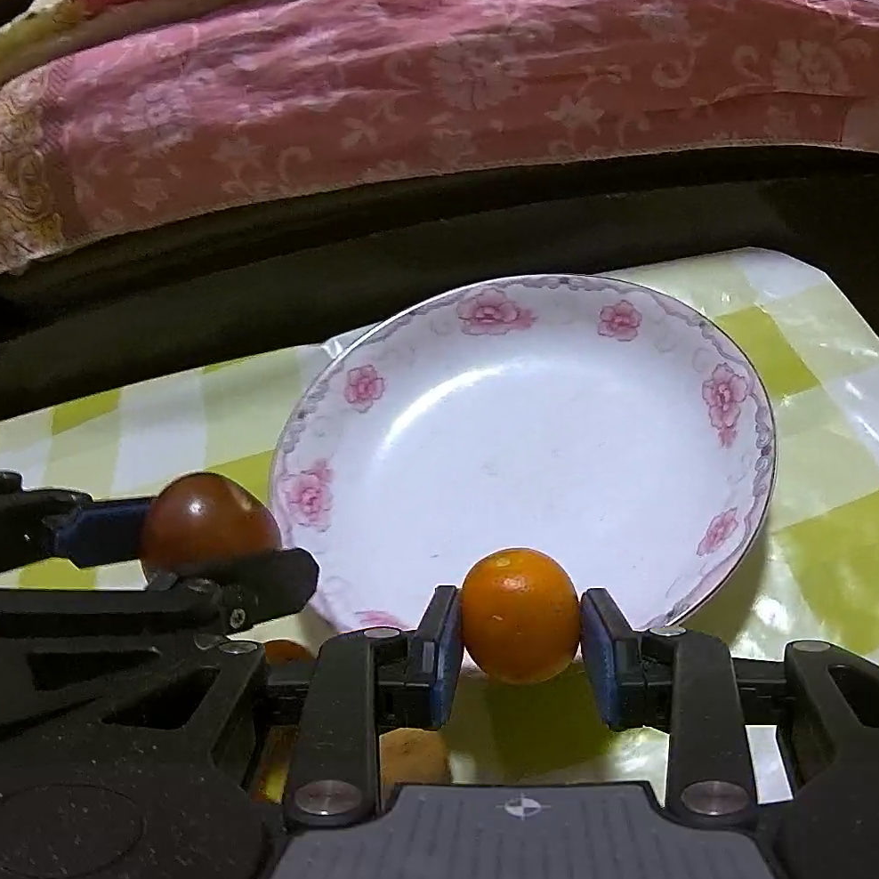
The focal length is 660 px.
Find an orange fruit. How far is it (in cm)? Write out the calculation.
Position in the image: (520, 605)
Edge pixels: (516, 548), (524, 683)
Apparent size = √((524 − 516)² + (683 − 548)²) = 135 px
Actual size ≈ 3.0 cm
Depth = focal length × actual size ÷ apparent size = 660 × 3.0 ÷ 135 = 14.7 cm
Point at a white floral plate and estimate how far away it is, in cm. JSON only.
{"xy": [584, 421], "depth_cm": 26.3}
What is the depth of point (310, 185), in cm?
28.9
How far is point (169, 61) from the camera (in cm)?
25.4
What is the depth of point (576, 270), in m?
0.326
